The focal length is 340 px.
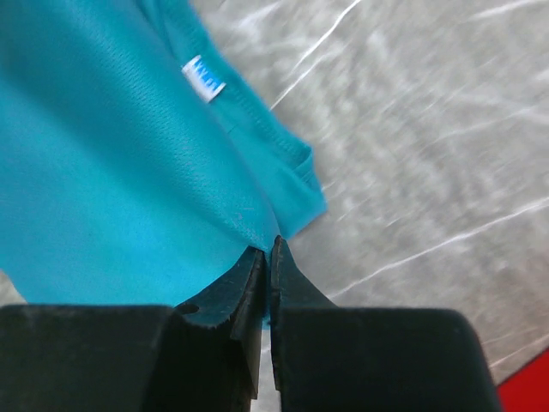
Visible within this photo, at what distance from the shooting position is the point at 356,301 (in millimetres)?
252

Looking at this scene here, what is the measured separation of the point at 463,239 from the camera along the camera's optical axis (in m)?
0.256

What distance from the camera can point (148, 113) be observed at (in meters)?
0.173

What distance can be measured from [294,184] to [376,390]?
199mm

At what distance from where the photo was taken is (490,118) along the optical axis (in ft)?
0.802

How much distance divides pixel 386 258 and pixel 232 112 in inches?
5.95

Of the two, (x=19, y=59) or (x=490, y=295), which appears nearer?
(x=19, y=59)

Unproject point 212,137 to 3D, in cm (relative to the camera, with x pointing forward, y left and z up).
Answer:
(18.2, 3.7, 3.6)

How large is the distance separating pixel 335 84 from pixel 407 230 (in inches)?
4.61

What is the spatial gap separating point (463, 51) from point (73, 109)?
0.844ft

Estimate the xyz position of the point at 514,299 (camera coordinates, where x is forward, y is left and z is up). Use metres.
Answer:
(0.269, -0.188, -0.076)

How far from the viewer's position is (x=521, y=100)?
0.246 meters

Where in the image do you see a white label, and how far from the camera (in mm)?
(203, 78), 214 mm

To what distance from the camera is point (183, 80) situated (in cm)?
19.0

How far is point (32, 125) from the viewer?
7.82 inches

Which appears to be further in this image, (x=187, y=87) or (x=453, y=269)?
(x=453, y=269)

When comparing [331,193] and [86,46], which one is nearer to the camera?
[86,46]

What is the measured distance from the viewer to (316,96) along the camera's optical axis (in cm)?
22.7
